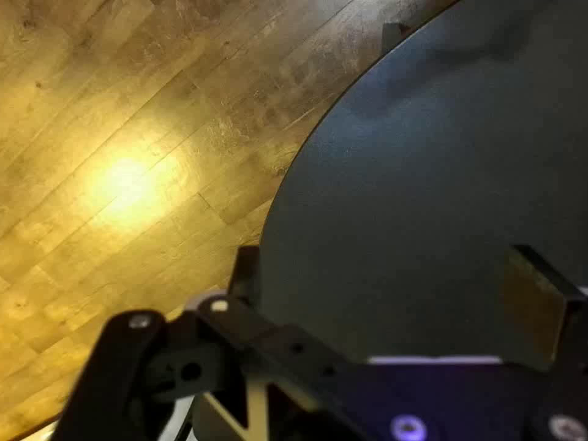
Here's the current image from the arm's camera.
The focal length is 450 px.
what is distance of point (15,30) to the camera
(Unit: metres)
around 1.372 metres
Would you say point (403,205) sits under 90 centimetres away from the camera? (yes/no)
yes
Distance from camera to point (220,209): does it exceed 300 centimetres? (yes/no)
no
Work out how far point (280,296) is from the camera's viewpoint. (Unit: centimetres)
around 62.5 centimetres
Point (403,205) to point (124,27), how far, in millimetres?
around 1137 millimetres
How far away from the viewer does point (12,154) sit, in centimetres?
around 159.2 centimetres
